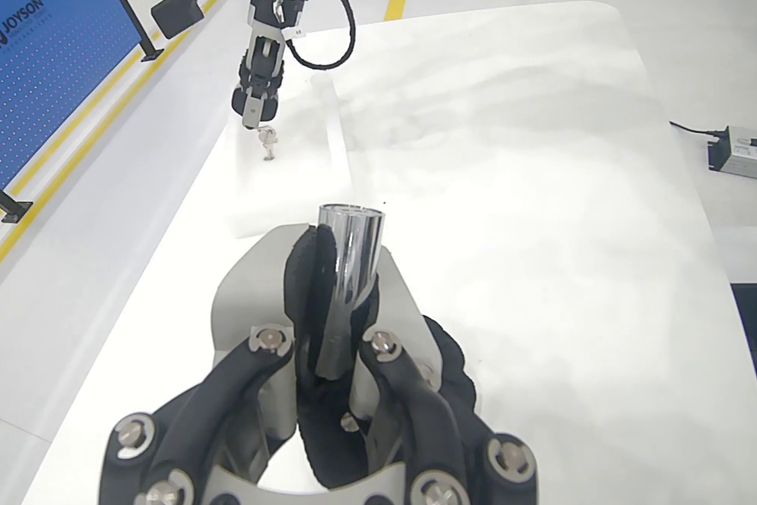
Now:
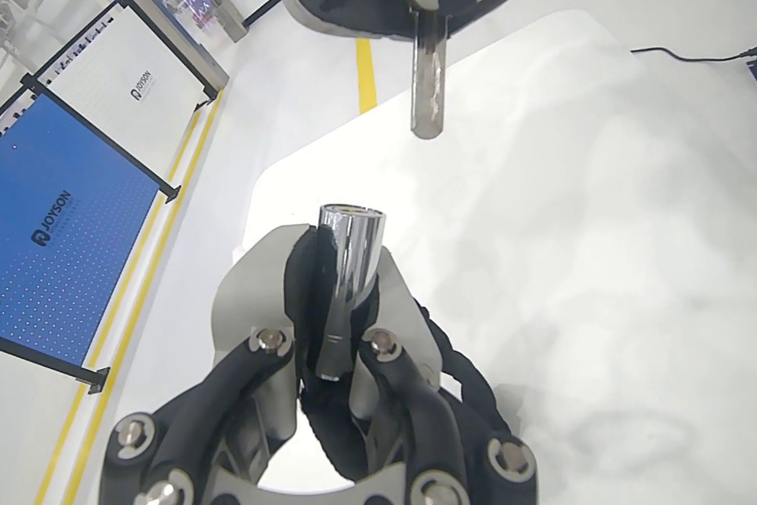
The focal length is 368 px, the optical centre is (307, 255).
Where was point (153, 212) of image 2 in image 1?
[126, 64]
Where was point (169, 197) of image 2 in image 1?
[147, 56]
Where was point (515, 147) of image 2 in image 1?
[522, 86]
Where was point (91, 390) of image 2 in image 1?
[6, 218]
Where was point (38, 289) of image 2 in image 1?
out of view
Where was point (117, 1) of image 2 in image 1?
out of view
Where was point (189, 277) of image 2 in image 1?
[147, 143]
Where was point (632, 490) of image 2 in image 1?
[520, 319]
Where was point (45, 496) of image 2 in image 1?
out of view
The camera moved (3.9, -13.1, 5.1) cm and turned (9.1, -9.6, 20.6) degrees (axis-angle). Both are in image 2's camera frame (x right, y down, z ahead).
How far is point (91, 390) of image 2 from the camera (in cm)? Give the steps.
In image 1: (6, 218)
Lens distortion: too large to triangulate
Depth by eye ≈ 199.9 cm
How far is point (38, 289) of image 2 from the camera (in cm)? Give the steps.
In image 1: out of view, so can't triangulate
Depth by eye ≈ 190.9 cm
